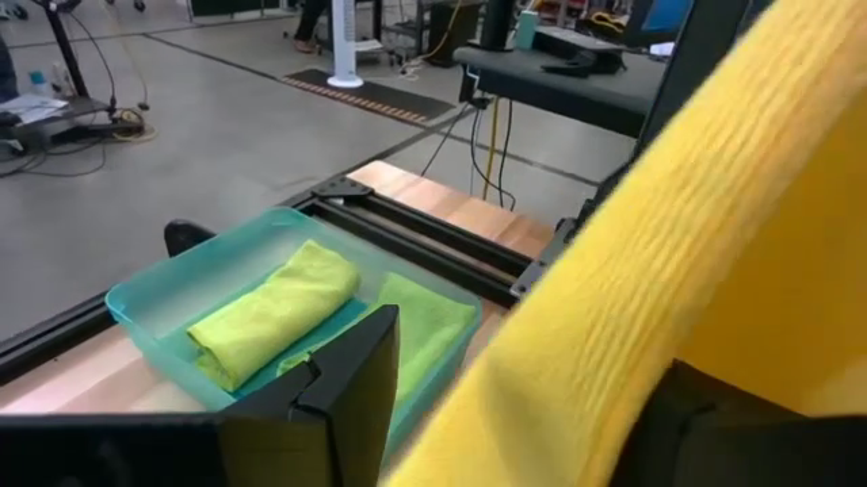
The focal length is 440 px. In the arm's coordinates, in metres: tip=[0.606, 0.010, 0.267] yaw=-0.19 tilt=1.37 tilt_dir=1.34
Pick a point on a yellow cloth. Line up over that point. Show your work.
Yellow cloth: at (699, 256)
Going straight down, the gripper lands: below the picture
Error right in the picture ≈ 0.025 m
Error up in the picture ≈ -0.027 m, after correcting for the viewing angle (in raw pixels, the point is above the landing spot)
Picture right, in the arm's axes = (cos(yaw), sin(yaw)) = (cos(-0.19), sin(-0.19)) = (0.982, -0.189)
Picture up, in the arm's axes = (-sin(yaw), cos(yaw)) = (0.189, 0.982)
Move = error right · picture right + error up · picture up = 0.025 · (0.982, -0.189) + (-0.027) · (0.189, 0.982) = (0.019, -0.031) m
New position = tip + move = (0.606, 0.010) + (0.019, -0.031) = (0.625, -0.021) m
Length of the move = √(0.019² + (-0.031)²) = 0.036 m
Lined up already (within 0.02 m)? 0.036 ≥ 0.02, so no
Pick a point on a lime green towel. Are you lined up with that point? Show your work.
Lime green towel: at (254, 326)
Going straight down, the gripper lands: below the picture
Error right in the picture ≈ -0.133 m
Error up in the picture ≈ 0.189 m
Picture right, in the arm's axes = (cos(yaw), sin(yaw)) = (cos(-0.19), sin(-0.19)) = (0.982, -0.189)
Picture up, in the arm's axes = (-sin(yaw), cos(yaw)) = (0.189, 0.982)
Move = error right · picture right + error up · picture up = -0.133 · (0.982, -0.189) + 0.189 · (0.189, 0.982) = (-0.095, 0.211) m
New position = tip + move = (0.606, 0.010) + (-0.095, 0.211) = (0.511, 0.221) m
Length of the move = √((-0.095)² + 0.211²) = 0.231 m
Lined up (within 0.02 m)? 0.231 ≥ 0.02, so no
